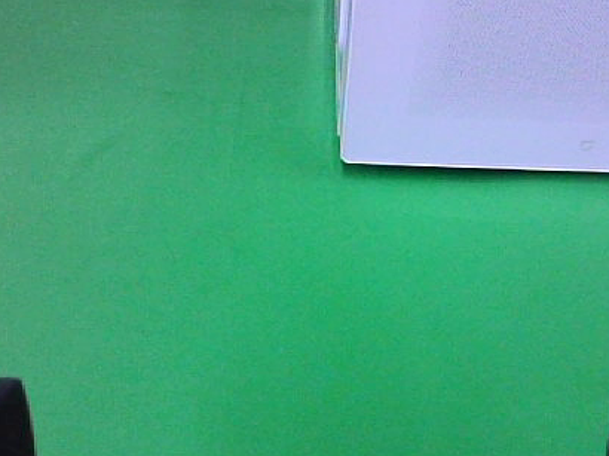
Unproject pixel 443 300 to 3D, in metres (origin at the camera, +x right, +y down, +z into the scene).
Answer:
(0.084, 0.044, 0.439)

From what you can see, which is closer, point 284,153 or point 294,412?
point 294,412

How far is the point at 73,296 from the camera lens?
446 millimetres

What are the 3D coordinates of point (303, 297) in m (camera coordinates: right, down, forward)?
(0.000, 0.042, 0.443)

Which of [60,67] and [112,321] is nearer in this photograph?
[112,321]

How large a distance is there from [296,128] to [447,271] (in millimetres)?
172

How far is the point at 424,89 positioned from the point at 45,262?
261 mm

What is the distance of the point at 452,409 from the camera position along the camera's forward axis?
1.277ft

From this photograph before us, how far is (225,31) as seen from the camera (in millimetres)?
648

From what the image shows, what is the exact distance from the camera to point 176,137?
55.0cm

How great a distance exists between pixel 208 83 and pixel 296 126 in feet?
0.298

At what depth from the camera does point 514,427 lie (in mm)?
382

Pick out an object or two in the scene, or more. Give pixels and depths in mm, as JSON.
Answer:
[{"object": "green counter", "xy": [150, 285], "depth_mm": 451}]

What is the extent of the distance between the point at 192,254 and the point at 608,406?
10.19 inches

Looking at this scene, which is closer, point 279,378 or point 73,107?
point 279,378

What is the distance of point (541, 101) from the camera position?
46.7 cm

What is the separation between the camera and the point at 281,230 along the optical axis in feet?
1.583

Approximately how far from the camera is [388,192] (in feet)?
1.660
